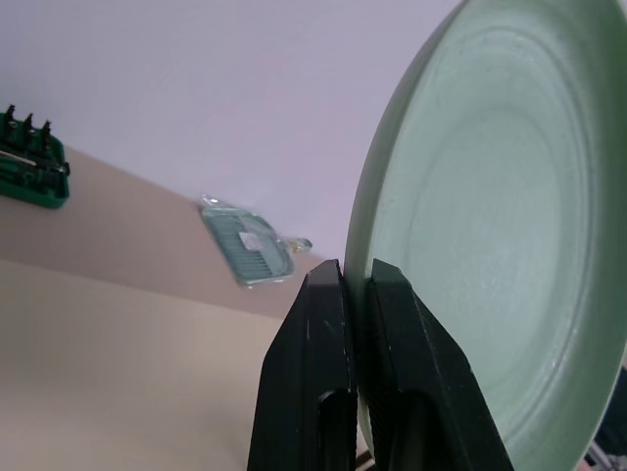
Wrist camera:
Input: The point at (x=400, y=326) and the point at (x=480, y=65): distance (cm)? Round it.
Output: roughly 10 cm
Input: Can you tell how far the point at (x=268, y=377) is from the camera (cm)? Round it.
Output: roughly 6 cm
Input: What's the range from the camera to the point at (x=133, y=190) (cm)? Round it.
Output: roughly 48 cm
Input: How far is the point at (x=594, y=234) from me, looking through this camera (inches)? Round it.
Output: roughly 7 in
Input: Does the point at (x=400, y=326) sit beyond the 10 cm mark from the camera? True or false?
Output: false
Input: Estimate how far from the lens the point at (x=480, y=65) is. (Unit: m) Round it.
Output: roughly 0.12 m
